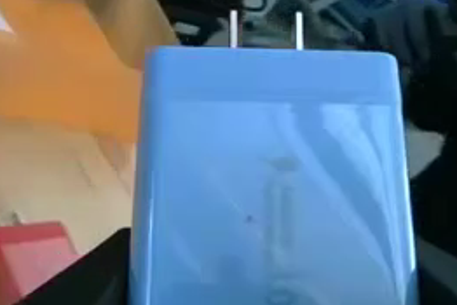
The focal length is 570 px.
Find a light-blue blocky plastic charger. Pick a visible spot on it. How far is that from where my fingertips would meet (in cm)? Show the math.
Where the fingertips would meet: pixel (258, 254), depth ≈ 11.0 cm
Light-blue blocky plastic charger: pixel (276, 269), depth ≈ 8.6 cm
Ahead = object depth - fingertip depth = 8.6 - 11.0 = -2.4 cm
Right of the fingertips ≈ 0.1 cm
Down from the fingertips ≈ -0.2 cm
Total distance = sqrt(ahead^2 + right^2 + down^2) = sqrt((-2.4)^2 + 0.1^2 + (-0.2)^2) = 2.4 cm
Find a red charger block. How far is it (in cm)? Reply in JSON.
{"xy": [20, 255], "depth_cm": 26.8}
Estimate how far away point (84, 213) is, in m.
0.356
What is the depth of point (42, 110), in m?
0.377
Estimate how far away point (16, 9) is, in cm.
47.2
